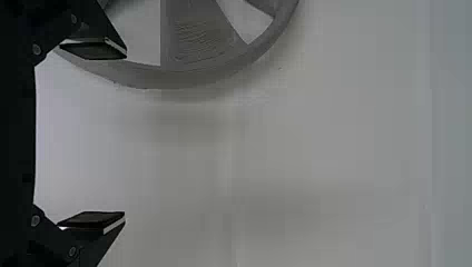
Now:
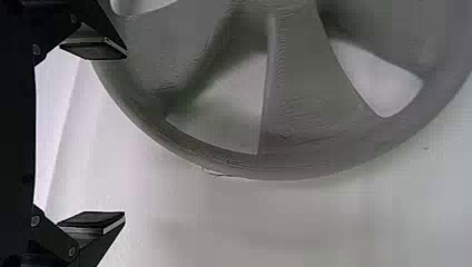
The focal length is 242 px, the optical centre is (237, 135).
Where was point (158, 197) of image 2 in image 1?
[78, 116]
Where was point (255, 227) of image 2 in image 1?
[166, 130]
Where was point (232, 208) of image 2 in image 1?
[146, 118]
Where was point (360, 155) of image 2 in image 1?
[230, 62]
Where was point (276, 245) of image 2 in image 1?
[183, 141]
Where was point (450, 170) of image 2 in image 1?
[292, 81]
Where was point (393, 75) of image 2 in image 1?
[256, 16]
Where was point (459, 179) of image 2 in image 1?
[297, 86]
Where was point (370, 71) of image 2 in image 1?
[241, 13]
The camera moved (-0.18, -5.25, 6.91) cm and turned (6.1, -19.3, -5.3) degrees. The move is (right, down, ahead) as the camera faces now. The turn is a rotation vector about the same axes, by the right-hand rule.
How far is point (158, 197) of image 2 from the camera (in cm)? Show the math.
In image 1: (78, 116)
Lens distortion: small
Corrected for the turn = (78, 116) rotated by (-6.1, 19.3, 5.3) degrees = (178, 134)
Disparity in y = 134 - 197 = -63 px
Pixels from centre = 134 - 135 = -1 px
Depth = (focal length · move down - pixels from centre · move ahead) / disparity = (242 · (-5.25) - (-1) · 6.91) / (-63) = (-1270.5 - (-6.91)) / (-63) = -1263.59 / (-63) = 20.1 cm
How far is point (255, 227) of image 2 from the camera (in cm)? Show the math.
In image 1: (166, 130)
Lens distortion: small
Corrected for the turn = (166, 130) rotated by (-6.1, 19.3, 5.3) degrees = (249, 153)
Disparity in y = 153 - 227 = -74 px
Pixels from centre = 153 - 135 = 18 px
Depth = (focal length · move down - pixels from centre · move ahead) / disparity = (242 · (-5.25) - 18 · 6.91) / (-74) = (-1270.5 - 124.38) / (-74) = -1394.88 / (-74) = 18.8 cm
